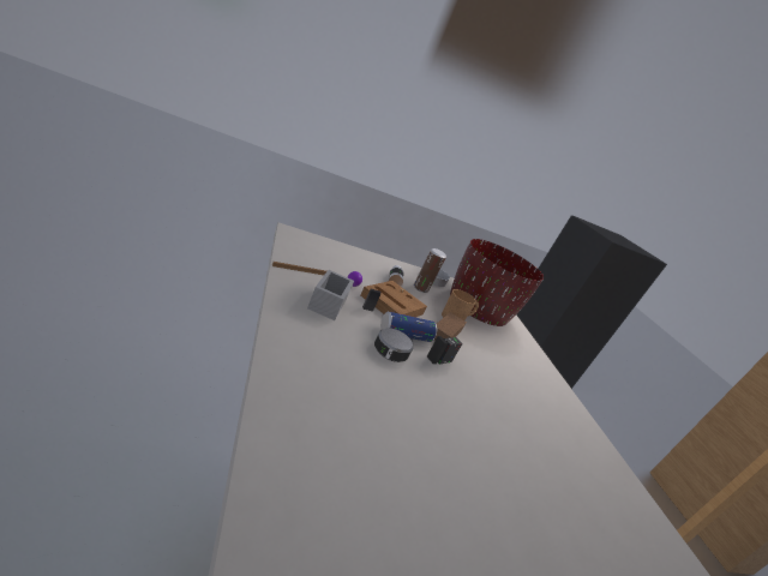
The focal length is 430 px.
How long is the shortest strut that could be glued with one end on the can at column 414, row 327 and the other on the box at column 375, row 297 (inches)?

2.2

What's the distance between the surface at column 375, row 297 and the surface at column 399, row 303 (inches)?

3.5

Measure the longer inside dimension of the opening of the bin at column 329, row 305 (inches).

3.7

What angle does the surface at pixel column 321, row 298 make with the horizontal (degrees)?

89

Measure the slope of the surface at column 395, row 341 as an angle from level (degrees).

2

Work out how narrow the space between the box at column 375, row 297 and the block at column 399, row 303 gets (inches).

0.7

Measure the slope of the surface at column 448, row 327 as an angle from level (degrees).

1

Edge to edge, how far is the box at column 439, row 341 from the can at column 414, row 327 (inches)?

1.7

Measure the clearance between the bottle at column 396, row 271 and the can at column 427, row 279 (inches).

1.7

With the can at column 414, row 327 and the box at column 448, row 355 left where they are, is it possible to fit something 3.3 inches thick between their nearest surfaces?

no

